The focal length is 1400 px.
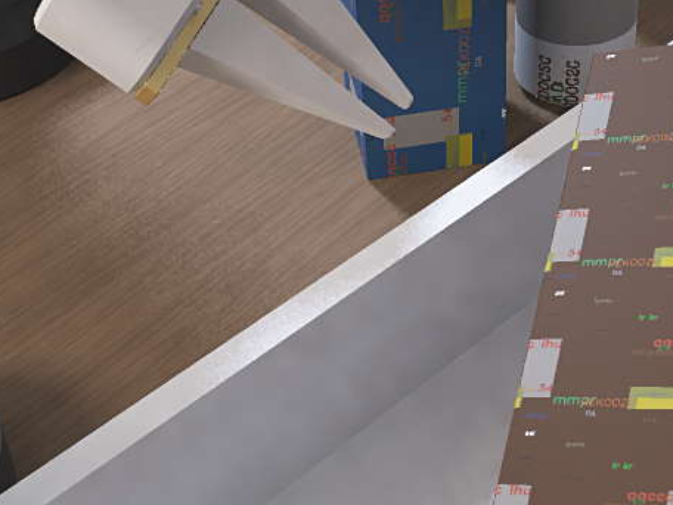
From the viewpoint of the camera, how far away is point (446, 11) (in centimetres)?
62.1

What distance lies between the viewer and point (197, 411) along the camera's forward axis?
18.36 inches

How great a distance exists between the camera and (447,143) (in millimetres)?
667

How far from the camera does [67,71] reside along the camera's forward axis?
76.9 cm

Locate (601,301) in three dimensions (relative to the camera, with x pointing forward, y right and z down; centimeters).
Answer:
(44.3, 8.4, 1.6)

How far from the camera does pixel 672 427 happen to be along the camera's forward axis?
40.4cm

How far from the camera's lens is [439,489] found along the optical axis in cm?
51.9

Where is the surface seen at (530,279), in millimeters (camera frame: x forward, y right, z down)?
(587, 82, 12)

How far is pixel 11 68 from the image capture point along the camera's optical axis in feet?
2.425

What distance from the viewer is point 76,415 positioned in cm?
56.7

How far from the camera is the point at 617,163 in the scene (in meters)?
0.475
